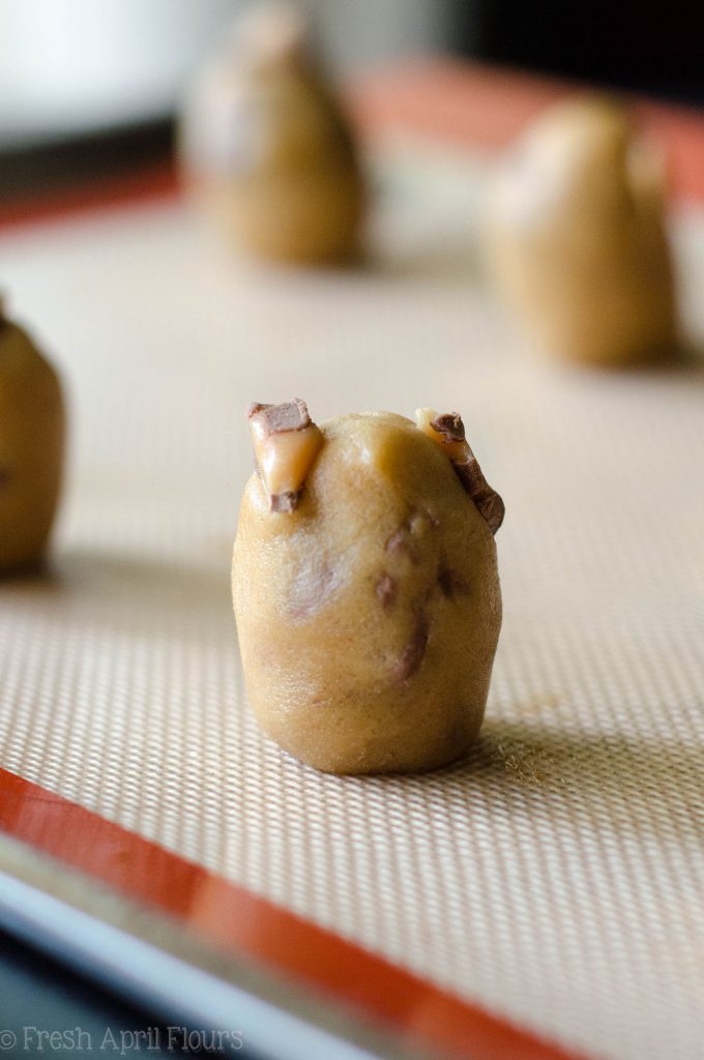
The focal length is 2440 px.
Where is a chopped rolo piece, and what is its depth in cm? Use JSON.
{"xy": [463, 461], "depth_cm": 32.9}
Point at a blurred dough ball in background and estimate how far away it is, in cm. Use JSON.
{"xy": [585, 236], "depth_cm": 51.1}
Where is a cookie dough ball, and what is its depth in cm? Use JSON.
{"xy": [365, 588], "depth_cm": 32.1}
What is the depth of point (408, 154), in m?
0.689
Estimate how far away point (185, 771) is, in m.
0.340
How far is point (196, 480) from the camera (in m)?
0.465
